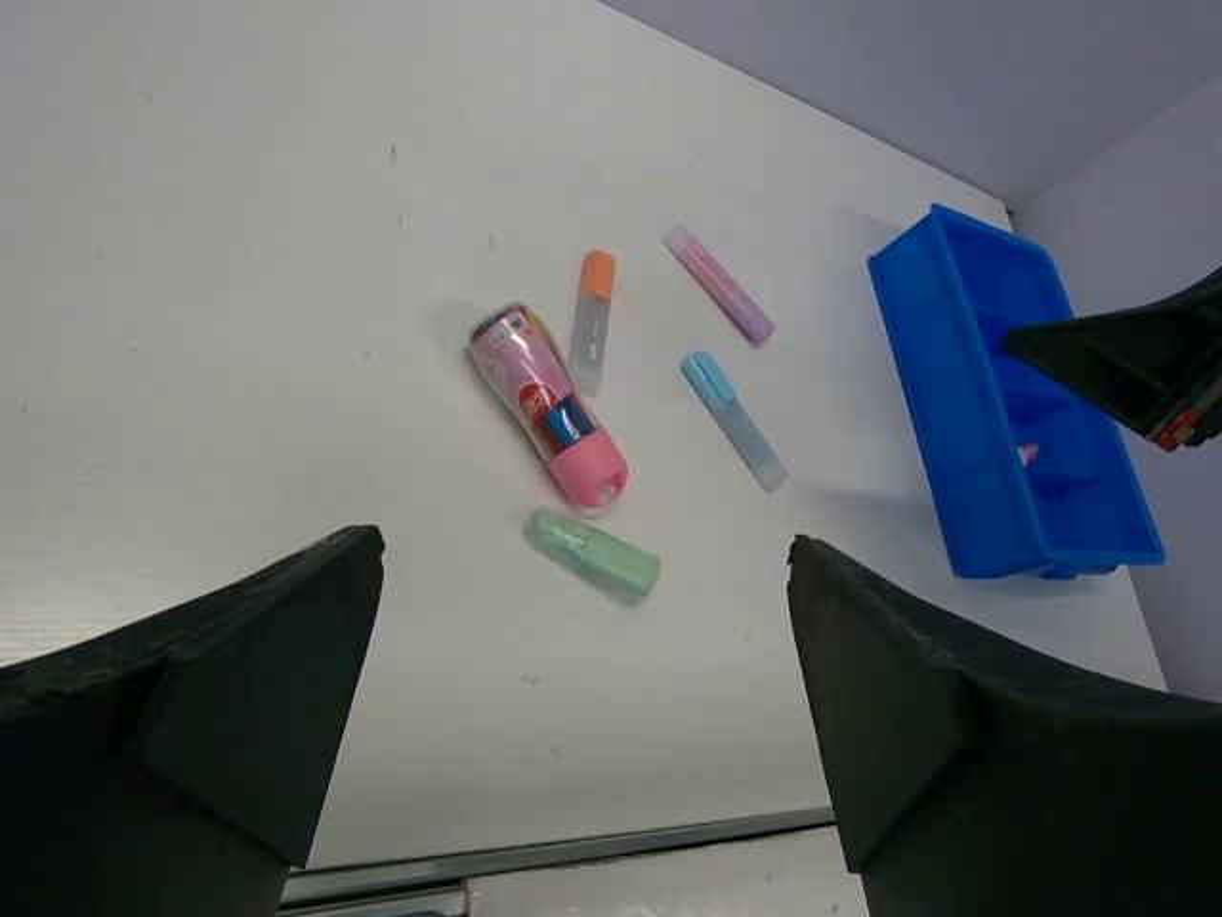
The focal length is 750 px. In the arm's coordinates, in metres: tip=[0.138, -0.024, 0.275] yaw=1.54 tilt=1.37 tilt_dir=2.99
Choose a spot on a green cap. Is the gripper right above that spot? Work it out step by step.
Green cap: at (625, 572)
Where the gripper would land: (315, 709)
Gap right in the image ≈ 0.167 m
Gap up in the image ≈ 0.095 m
Image right, in the arm's axes = (cos(yaw), sin(yaw)) = (cos(1.54), sin(1.54)) = (0.031, 1.000)
Image up, in the arm's axes = (-sin(yaw), cos(yaw)) = (-1.000, 0.031)
Move = gap right × image right + gap up × image up = 0.167 × (0.031, 1.000) + 0.095 × (-1.000, 0.031) = (-0.090, 0.170) m
Goal = tip + move = (0.138, -0.024) + (-0.090, 0.170) = (0.048, 0.146) m
Length of the move = √((-0.090)² + 0.170²) = 0.192 m
Lined up (within 0.02 m)? 0.192 ≥ 0.02, so no
